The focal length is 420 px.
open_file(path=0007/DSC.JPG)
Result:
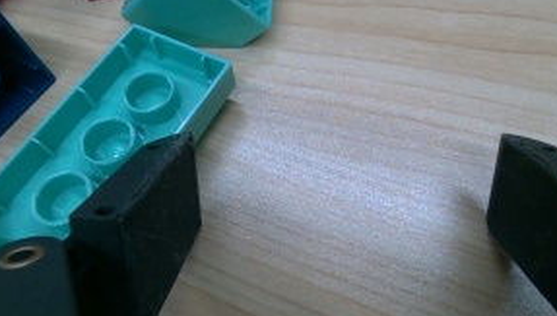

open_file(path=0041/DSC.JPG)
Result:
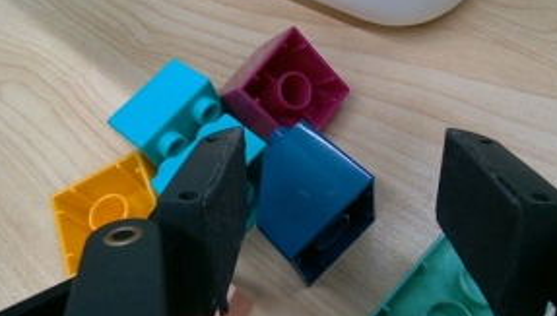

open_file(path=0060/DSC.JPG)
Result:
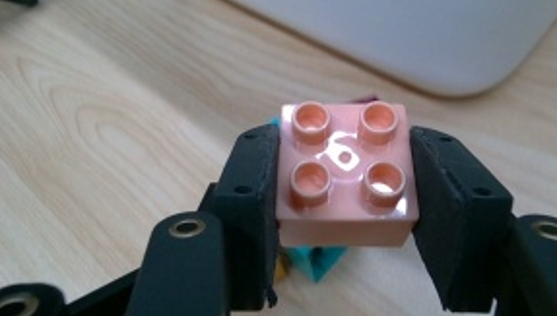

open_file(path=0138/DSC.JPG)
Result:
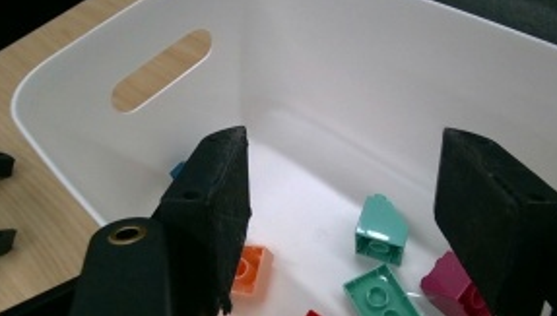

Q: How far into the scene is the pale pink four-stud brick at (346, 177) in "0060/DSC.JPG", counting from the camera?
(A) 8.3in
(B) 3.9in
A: B
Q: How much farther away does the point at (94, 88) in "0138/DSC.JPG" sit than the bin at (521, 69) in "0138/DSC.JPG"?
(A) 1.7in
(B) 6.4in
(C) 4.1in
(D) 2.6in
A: D
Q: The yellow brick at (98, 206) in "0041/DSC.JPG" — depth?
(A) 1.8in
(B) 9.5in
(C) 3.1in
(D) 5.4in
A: D
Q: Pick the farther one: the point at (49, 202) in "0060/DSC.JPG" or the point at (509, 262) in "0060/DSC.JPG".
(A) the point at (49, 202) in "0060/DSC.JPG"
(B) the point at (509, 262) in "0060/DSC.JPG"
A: A
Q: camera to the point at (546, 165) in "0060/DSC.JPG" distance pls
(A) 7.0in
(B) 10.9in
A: A
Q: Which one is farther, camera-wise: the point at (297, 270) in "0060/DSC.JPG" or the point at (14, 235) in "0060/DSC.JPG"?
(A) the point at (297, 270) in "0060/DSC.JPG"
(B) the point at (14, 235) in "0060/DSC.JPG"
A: B
